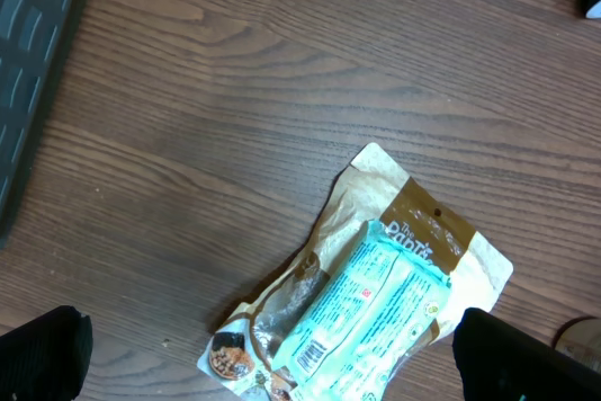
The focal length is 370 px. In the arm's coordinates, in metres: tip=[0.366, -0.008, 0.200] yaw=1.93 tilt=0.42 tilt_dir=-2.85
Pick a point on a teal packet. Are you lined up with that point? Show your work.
Teal packet: at (375, 309)
Spot straight below the gripper: (251, 230)
Gap right in the picture ≈ 0.085 m
Gap up in the picture ≈ -0.048 m
Picture right, in the arm's axes = (cos(yaw), sin(yaw)) = (cos(1.93), sin(1.93)) = (-0.352, 0.936)
Picture up, in the arm's axes = (-sin(yaw), cos(yaw)) = (-0.936, -0.352)
Move = gap right × picture right + gap up × picture up = 0.085 × (-0.352, 0.936) + (-0.048) × (-0.936, -0.352) = (0.015, 0.096) m
Target = tip + move = (0.366, -0.008) + (0.015, 0.096) = (0.381, 0.088) m
Length of the move = √(0.015² + 0.096²) = 0.097 m
Lined up (within 0.02 m)? 0.097 ≥ 0.02, so no
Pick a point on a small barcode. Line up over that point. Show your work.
Small barcode: at (310, 357)
Spot straight below the gripper: (251, 230)
Gap right in the picture ≈ 0.041 m
Gap up in the picture ≈ -0.084 m
Picture right, in the arm's axes = (cos(yaw), sin(yaw)) = (cos(1.93), sin(1.93)) = (-0.352, 0.936)
Picture up, in the arm's axes = (-sin(yaw), cos(yaw)) = (-0.936, -0.352)
Move = gap right × picture right + gap up × picture up = 0.041 × (-0.352, 0.936) + (-0.084) × (-0.936, -0.352) = (0.064, 0.068) m
Target = tip + move = (0.366, -0.008) + (0.064, 0.068) = (0.430, 0.060) m
Length of the move = √(0.064² + 0.068²) = 0.093 m
Lined up to begin with (within 0.02 m)? 0.093 ≥ 0.02, so no
